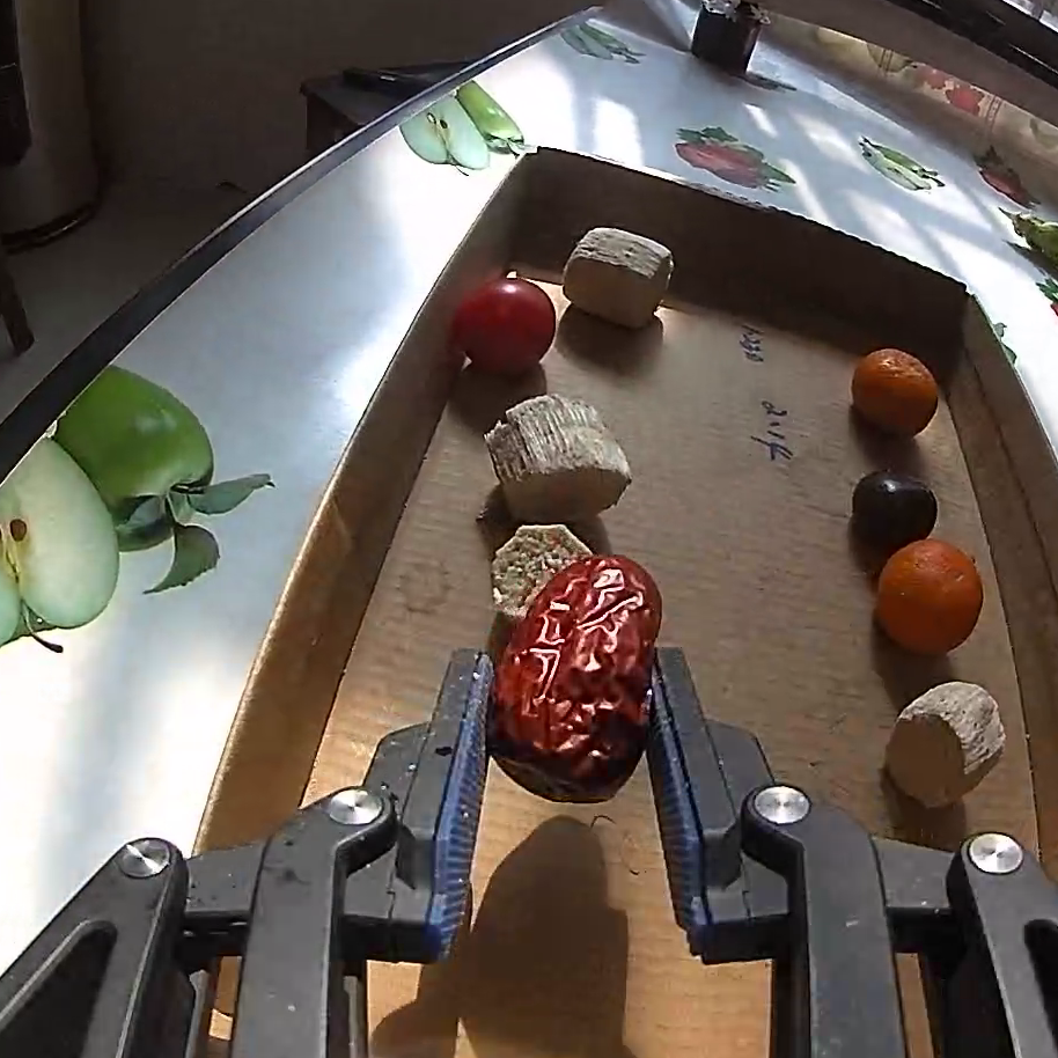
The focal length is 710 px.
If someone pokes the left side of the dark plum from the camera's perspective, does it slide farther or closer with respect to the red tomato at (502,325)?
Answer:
Farther
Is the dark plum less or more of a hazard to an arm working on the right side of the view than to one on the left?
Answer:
More
